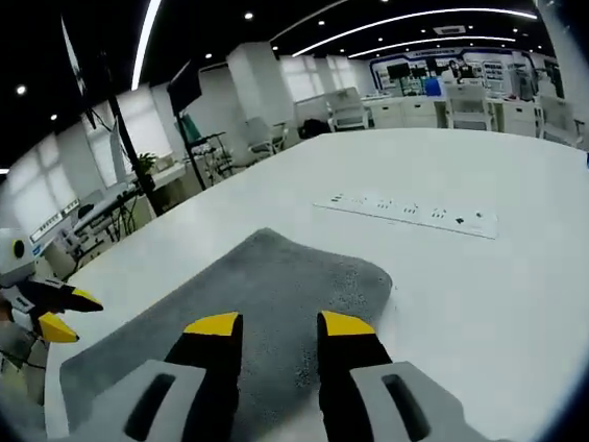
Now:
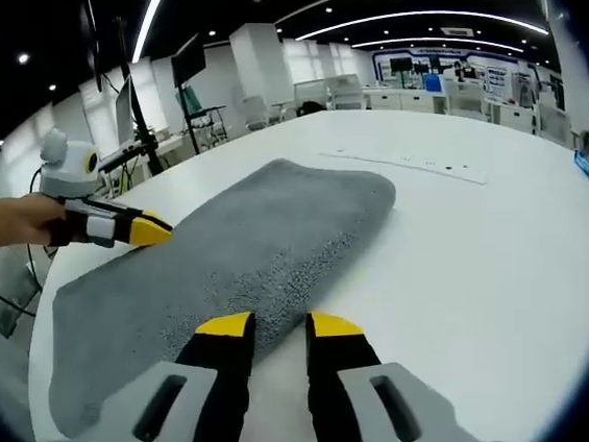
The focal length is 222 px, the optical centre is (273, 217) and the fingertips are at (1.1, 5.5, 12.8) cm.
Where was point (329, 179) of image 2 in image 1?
[318, 262]
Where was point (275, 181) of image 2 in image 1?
[259, 260]
